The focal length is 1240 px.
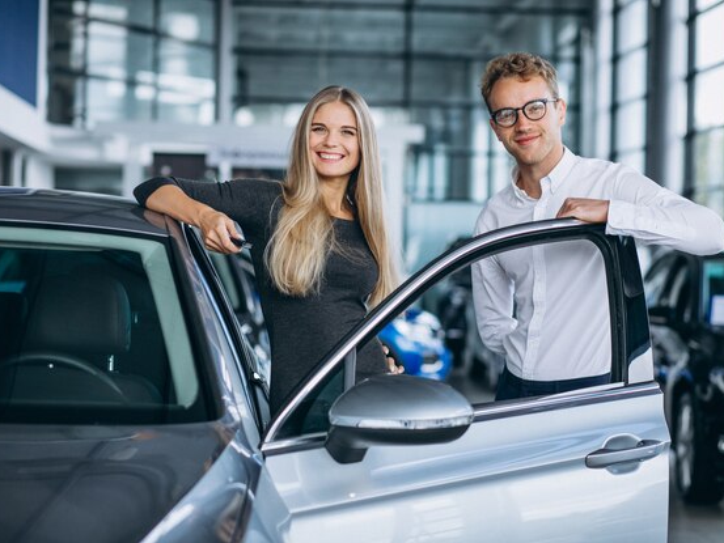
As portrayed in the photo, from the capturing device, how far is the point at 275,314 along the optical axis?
2896 mm

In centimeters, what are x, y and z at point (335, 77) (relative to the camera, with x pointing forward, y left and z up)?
(2757, 58, 431)

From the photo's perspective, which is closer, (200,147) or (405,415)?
(405,415)

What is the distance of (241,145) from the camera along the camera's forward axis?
1878 centimetres

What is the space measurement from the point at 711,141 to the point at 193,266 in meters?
19.8

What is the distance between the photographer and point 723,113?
20.9 meters

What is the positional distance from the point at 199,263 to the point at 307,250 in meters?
0.30

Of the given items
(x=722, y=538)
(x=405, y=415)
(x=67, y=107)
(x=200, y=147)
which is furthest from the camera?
(x=67, y=107)

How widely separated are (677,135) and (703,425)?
17.1 meters

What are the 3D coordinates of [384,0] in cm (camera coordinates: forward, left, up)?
(2776, -50, 607)

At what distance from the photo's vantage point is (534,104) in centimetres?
306

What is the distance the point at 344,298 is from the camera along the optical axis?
117 inches

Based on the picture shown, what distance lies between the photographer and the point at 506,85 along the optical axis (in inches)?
121

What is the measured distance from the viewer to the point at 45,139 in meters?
20.8

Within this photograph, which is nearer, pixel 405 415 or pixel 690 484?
pixel 405 415

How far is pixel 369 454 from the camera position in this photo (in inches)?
91.9

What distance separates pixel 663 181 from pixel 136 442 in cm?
2224

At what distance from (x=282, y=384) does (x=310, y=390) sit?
550 millimetres

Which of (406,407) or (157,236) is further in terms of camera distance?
(157,236)

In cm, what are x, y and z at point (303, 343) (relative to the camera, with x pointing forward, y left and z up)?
(286, 14, -17)

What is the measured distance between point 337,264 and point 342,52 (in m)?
25.1

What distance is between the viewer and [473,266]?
3.09 metres

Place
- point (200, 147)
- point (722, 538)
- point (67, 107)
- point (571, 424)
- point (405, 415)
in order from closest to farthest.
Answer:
point (405, 415) → point (571, 424) → point (722, 538) → point (200, 147) → point (67, 107)
